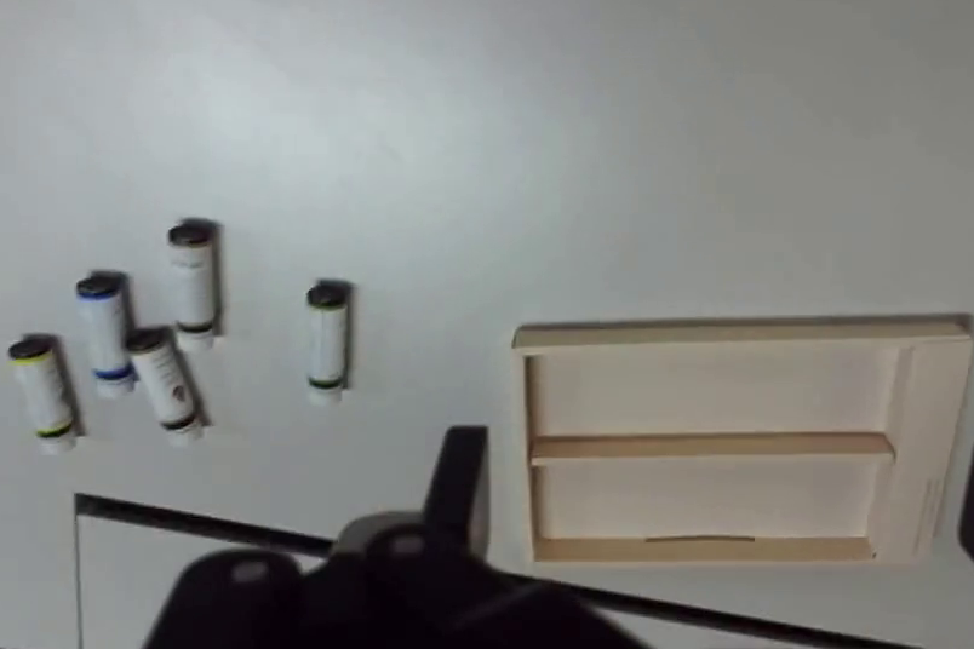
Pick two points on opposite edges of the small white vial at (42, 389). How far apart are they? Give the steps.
Actual span: about 8.3 cm
Edge pixels: (27, 336), (61, 451)
Span in the image = sqrt((61 - 27)^2 + (451 - 336)^2) = 120 px
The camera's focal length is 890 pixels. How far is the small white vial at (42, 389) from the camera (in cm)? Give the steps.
Depth = focal length * actual span / span in the image = 890 * 8.3 / 120 = 61.6 cm
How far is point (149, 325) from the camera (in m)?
0.572
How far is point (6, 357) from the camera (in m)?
0.583
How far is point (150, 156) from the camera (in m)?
0.518
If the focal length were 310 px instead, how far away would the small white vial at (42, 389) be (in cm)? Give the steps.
Depth = focal length * actual span / span in the image = 310 * 8.3 / 120 = 21.4 cm
